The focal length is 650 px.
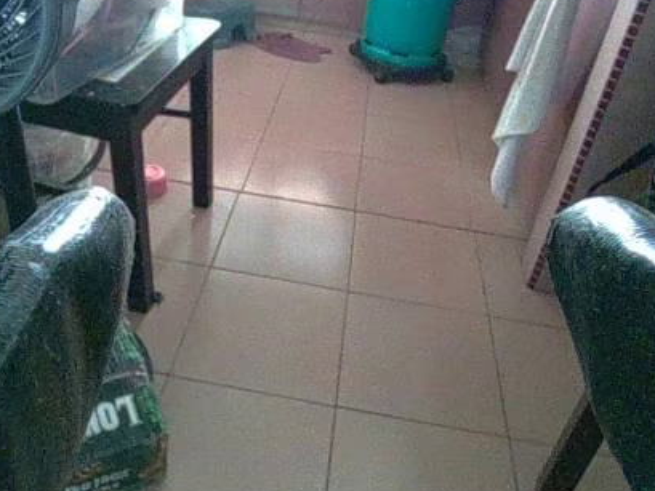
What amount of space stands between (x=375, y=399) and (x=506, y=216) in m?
0.584

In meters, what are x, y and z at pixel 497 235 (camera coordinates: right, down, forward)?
(0.348, -0.023, 1.358)

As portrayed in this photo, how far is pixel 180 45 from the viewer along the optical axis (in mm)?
1026

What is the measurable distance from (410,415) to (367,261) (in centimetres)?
33.9

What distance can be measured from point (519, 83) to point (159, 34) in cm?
67.5

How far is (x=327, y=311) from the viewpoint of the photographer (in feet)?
3.767

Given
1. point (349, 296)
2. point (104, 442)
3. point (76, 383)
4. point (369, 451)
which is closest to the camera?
point (76, 383)

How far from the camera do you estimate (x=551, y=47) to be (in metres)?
1.157

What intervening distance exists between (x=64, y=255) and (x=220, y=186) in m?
1.336

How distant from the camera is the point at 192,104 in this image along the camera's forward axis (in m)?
1.182

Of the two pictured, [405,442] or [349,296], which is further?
[349,296]

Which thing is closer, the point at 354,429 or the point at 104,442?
the point at 104,442

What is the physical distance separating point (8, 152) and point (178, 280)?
48.6 cm

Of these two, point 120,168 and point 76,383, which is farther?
point 120,168

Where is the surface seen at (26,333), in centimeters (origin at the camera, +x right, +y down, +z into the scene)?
(-3.0, 0.9, 6.3)

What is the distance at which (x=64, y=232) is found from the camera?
3.05 inches

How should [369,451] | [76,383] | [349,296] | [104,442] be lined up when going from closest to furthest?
[76,383]
[104,442]
[369,451]
[349,296]

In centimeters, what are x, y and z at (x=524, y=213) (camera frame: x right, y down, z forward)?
(40.1, -6.8, 134.4)

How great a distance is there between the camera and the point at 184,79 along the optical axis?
3.393 feet

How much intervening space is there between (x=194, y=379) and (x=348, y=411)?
0.784 feet

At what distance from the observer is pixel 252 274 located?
1.197 m

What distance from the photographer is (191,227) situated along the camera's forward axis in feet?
4.195

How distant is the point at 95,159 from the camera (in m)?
1.155
